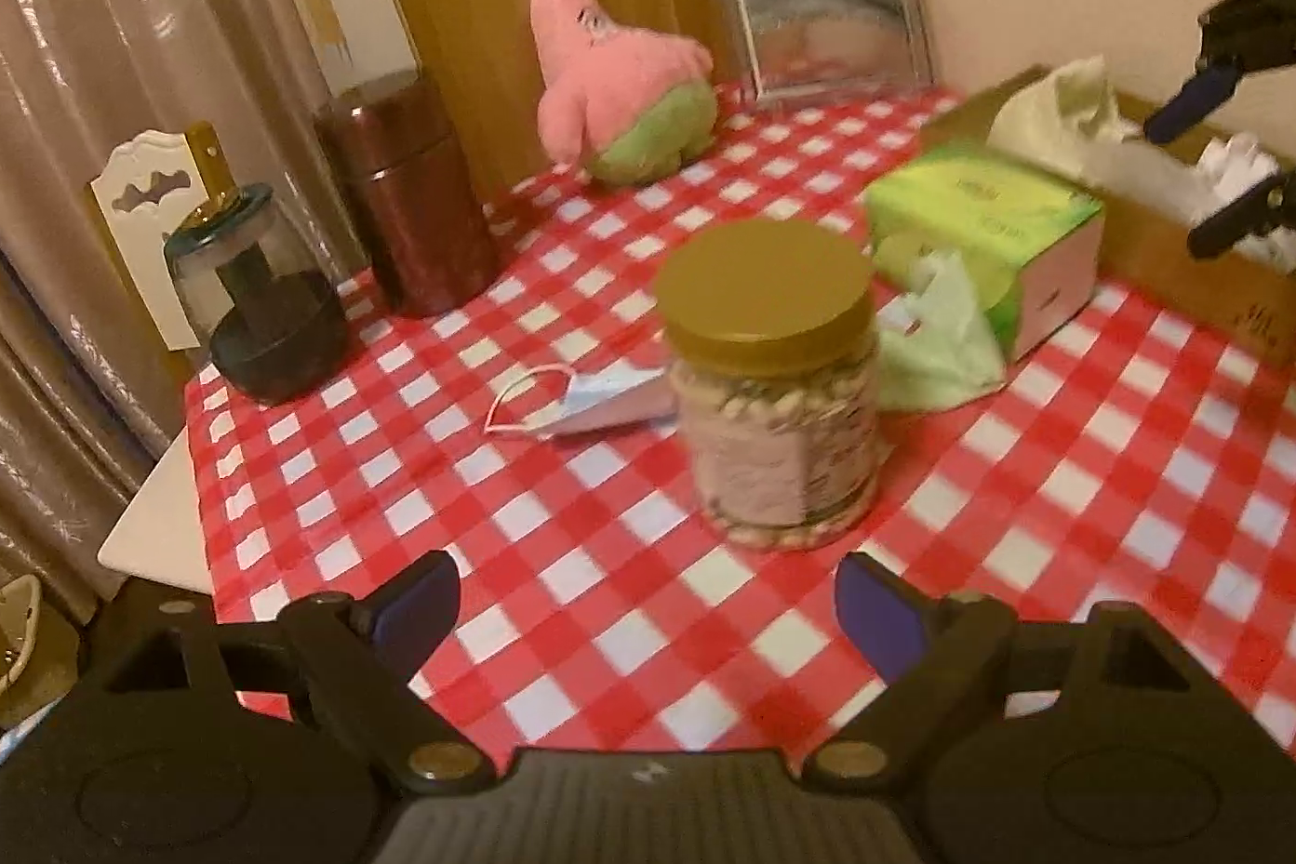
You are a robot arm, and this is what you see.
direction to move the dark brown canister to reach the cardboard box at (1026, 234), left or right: right
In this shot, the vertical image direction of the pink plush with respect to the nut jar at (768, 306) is up.
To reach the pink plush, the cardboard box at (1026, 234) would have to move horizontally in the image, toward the left.
